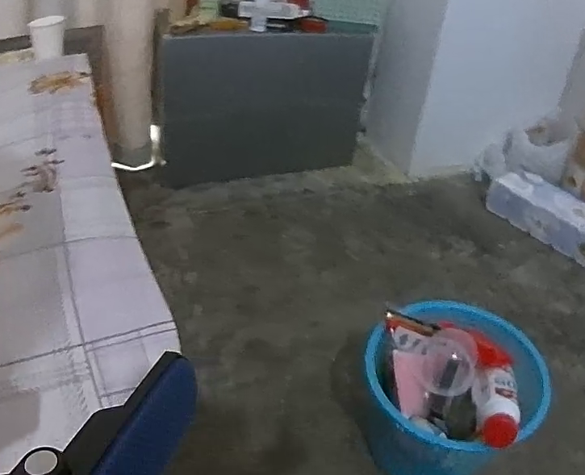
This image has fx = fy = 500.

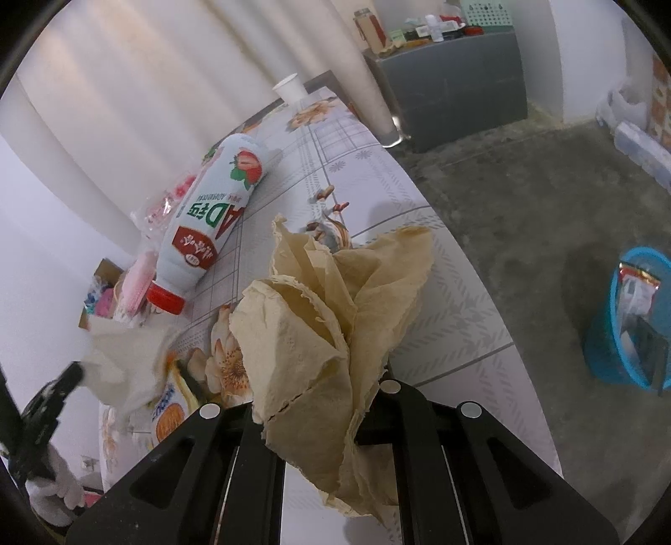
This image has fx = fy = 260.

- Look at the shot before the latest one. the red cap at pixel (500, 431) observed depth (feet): 1.6
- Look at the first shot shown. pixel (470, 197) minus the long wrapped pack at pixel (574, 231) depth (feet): 0.8
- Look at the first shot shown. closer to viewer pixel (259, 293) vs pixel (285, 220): pixel (259, 293)
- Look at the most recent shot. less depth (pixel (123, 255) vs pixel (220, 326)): pixel (220, 326)
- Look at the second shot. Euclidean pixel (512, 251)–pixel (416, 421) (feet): 2.2
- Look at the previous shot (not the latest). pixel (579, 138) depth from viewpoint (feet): 4.0
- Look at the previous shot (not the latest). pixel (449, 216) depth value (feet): 4.1
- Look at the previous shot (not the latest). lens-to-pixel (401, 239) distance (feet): 3.9
